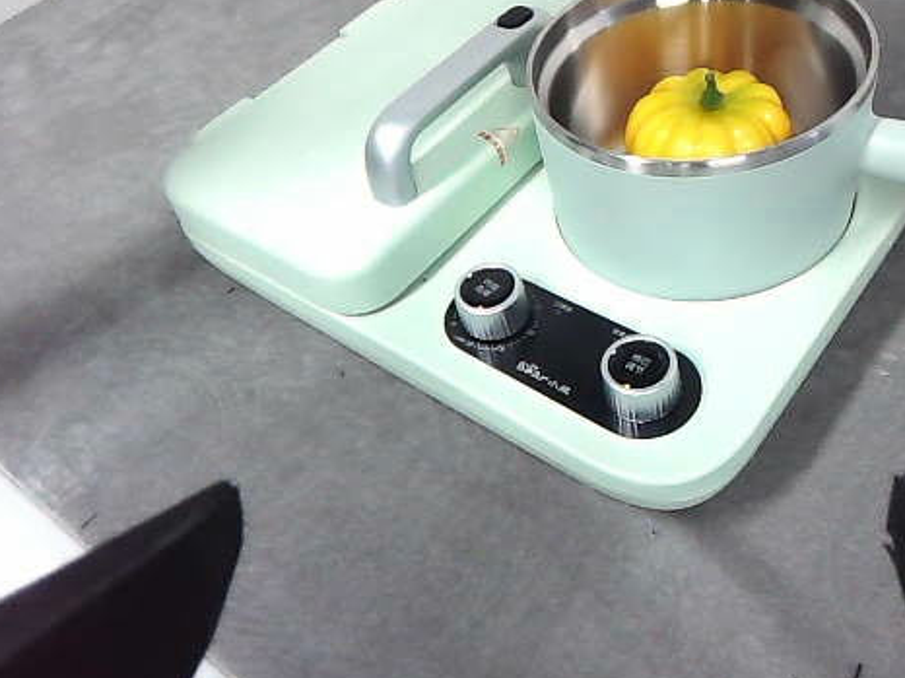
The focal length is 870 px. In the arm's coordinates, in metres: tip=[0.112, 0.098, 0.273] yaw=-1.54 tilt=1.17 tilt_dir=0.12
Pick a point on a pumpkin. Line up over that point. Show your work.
Pumpkin: pixel (707, 113)
Spot straight below the gripper: below the image
Gap right in the image ≈ 0.043 m
Gap up in the image ≈ 0.300 m
Image right, in the arm's axes = (cos(yaw), sin(yaw)) = (cos(-1.54), sin(-1.54)) = (0.031, -1.000)
Image up, in the arm's axes = (-sin(yaw), cos(yaw)) = (1.000, 0.031)
Move = gap right × image right + gap up × image up = 0.043 × (0.031, -1.000) + 0.300 × (1.000, 0.031) = (0.301, -0.034) m
Goal = tip + move = (0.112, 0.098) + (0.301, -0.034) = (0.413, 0.064) m
Distance to move = √(0.301² + (-0.034)²) = 0.303 m
Lined up already (within 0.02 m)? 0.303 ≥ 0.02, so no
